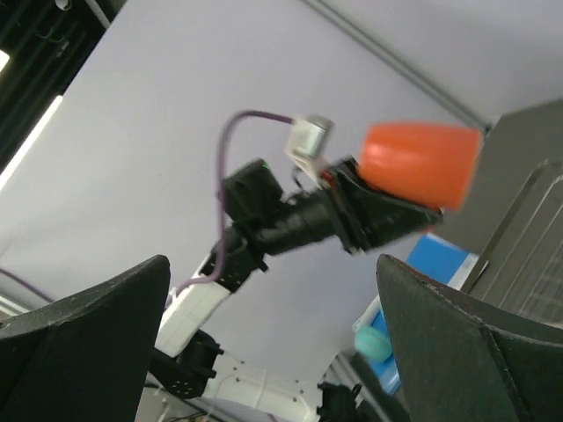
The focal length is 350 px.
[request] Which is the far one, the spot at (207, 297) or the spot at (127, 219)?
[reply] spot at (127, 219)
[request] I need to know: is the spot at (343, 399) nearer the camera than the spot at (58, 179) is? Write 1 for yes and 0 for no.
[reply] 1
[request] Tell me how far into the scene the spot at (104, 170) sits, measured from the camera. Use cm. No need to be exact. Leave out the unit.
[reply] 82
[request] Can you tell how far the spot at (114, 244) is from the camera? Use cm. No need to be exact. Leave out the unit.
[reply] 84
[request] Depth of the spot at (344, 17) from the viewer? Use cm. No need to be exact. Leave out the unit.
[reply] 87
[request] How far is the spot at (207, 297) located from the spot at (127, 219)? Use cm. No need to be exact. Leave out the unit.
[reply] 47
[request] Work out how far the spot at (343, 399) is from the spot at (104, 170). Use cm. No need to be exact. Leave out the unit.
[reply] 72
